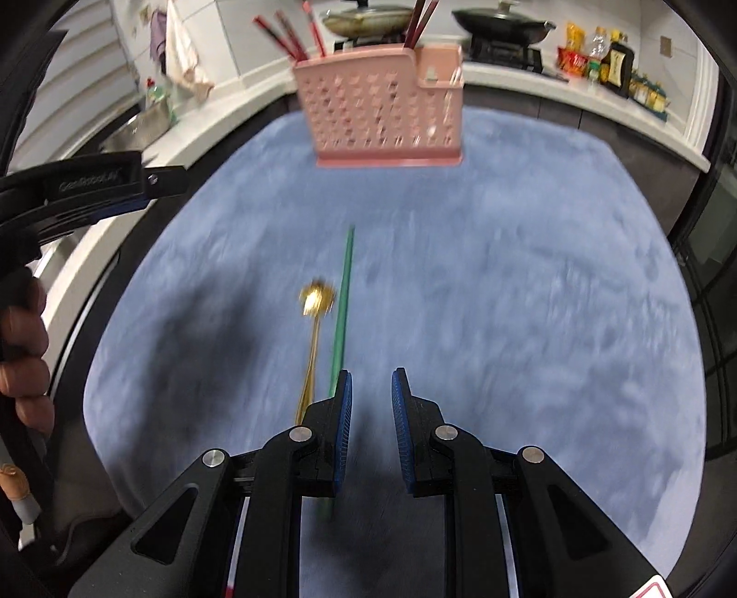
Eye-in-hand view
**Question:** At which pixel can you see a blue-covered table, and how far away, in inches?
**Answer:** 530,299, 7.8 inches

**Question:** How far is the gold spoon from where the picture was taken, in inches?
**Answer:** Roughly 8.4 inches from the viewpoint.

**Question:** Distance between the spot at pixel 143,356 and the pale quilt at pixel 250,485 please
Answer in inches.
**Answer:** I don't see the pale quilt anywhere in the frame.

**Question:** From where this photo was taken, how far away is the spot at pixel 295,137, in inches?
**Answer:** 16.3 inches, roughly.

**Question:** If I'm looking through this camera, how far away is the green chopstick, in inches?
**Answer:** I'd estimate 8.5 inches.

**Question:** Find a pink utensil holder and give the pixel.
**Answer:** 383,110

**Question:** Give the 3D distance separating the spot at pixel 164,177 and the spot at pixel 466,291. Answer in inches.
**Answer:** Somewhere around 8.6 inches.

